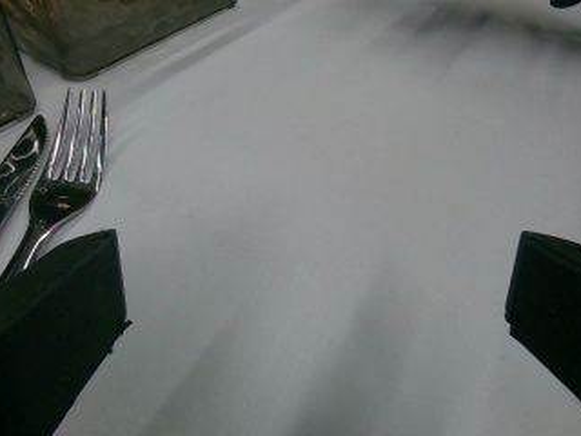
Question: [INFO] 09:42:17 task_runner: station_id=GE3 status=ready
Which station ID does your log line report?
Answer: GE3

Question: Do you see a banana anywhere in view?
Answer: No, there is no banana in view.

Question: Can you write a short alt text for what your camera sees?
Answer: A shiny fork and a knife lie on a pale surface near two dark gripper fingers.

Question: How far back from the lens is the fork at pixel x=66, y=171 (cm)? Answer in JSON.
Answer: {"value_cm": 16.4}

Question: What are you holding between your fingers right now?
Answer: Nothing

